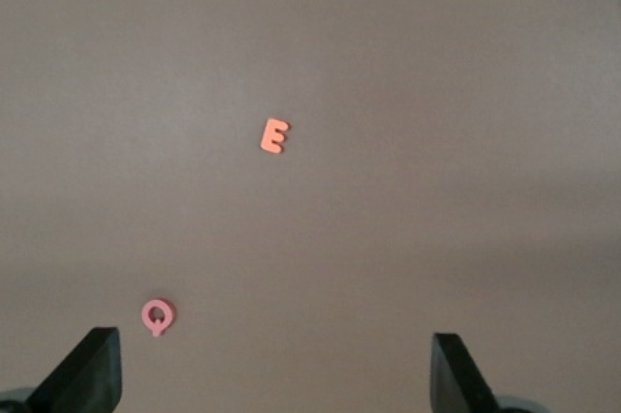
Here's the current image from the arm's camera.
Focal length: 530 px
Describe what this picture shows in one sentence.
Two small letters, an orange E and a pink Q, lie on a plain greyish-brown surface, with two dark gripper fingers at the bottom edge.
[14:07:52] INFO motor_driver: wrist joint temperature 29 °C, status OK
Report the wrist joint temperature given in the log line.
29 °C
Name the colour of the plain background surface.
Greyish brown
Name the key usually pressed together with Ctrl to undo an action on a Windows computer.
Z
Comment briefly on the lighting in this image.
Dim and fairly even
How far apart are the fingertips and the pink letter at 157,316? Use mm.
roughly 424 millimetres
